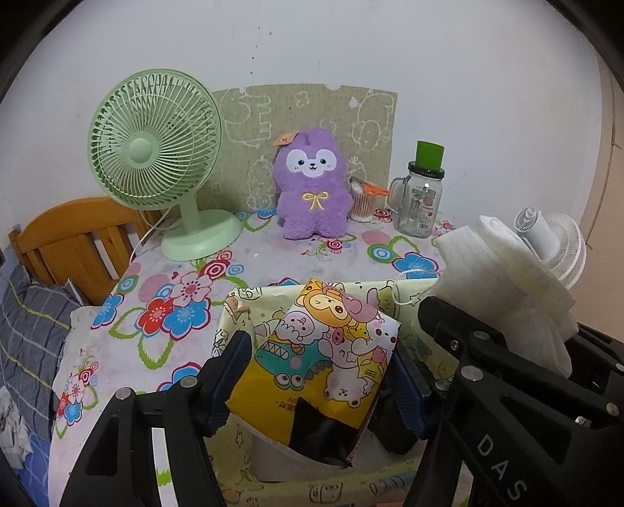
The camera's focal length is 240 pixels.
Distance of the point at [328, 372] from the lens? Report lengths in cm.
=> 8.4 cm
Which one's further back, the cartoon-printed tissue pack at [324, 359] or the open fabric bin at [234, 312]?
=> the open fabric bin
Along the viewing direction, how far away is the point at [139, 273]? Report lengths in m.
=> 0.351 m
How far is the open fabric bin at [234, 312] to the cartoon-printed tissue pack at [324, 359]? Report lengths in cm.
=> 11.1 cm
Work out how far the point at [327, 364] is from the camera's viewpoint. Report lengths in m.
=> 0.085 m
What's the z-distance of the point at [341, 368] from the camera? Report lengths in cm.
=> 8.7 cm
